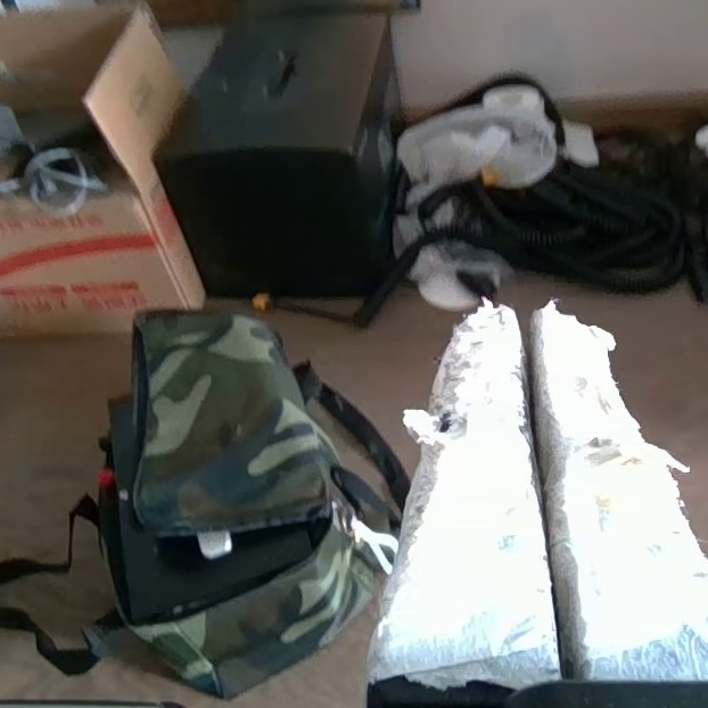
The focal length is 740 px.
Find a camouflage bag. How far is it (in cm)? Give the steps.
Position in the image: (225, 474)
Edge pixels: (106, 464), (354, 615)
Size in pixels = sqrt((354 - 106)**2 + (615 - 464)**2) = 290 px
Physical size ~ 28.4 cm
Distance = focal length * physical size / size in pixels = 740 * 28.4 / 290 = 72.5 cm
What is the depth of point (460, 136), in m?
1.067
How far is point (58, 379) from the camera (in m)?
1.003
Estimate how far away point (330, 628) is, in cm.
72.9
